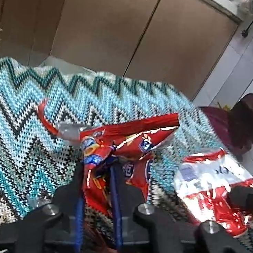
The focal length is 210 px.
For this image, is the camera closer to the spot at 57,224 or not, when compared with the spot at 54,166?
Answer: Yes.
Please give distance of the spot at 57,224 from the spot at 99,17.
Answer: ~1.109 m.
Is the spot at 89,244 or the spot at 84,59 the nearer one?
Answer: The spot at 89,244.
